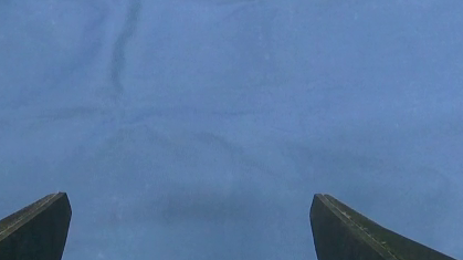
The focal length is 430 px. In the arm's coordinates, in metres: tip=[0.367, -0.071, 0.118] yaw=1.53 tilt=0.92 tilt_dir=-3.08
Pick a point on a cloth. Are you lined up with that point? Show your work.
Cloth: at (63, 51)
Spot straight below the gripper: (219, 190)
Error right in the image ≈ -0.093 m
Error up in the image ≈ 0.082 m
Image right, in the arm's axes = (cos(yaw), sin(yaw)) = (cos(1.53), sin(1.53)) = (0.041, 0.999)
Image up, in the arm's axes = (-sin(yaw), cos(yaw)) = (-0.999, 0.041)
Move = error right · image right + error up · image up = -0.093 · (0.041, 0.999) + 0.082 · (-0.999, 0.041) = (-0.086, -0.090) m
Target = tip + move = (0.367, -0.071) + (-0.086, -0.090) = (0.281, -0.161) m
Length of the move = √((-0.086)² + (-0.090)²) = 0.124 m
Lined up (within 0.02 m)? 0.124 ≥ 0.02, so no
